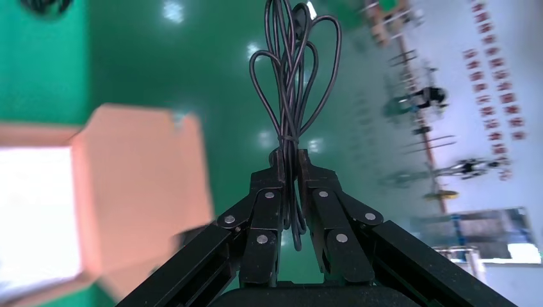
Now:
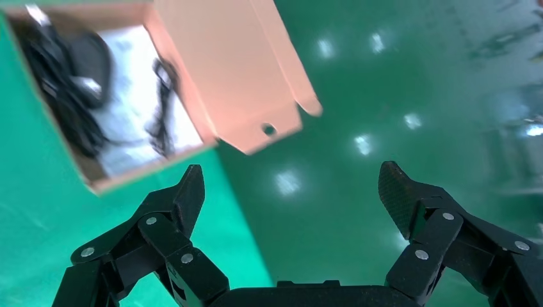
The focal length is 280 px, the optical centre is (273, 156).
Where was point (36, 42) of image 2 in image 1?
out of view
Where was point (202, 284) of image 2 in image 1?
on the gripper
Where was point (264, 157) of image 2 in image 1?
hidden
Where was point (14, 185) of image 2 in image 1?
out of view
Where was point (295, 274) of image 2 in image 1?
out of view
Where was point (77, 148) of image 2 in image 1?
out of view
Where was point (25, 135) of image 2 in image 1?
out of view
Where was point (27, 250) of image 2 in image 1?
out of view
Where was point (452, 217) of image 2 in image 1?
on the gripper
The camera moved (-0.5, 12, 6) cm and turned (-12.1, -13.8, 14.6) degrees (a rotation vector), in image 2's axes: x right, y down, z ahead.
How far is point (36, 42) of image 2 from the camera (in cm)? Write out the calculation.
Match in image 1: out of view, so can't triangulate
Depth ≈ 37.1 cm
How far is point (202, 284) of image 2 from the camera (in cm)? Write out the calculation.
Match in image 1: it moves with the camera, so can't triangulate
Depth ≈ 7.3 cm
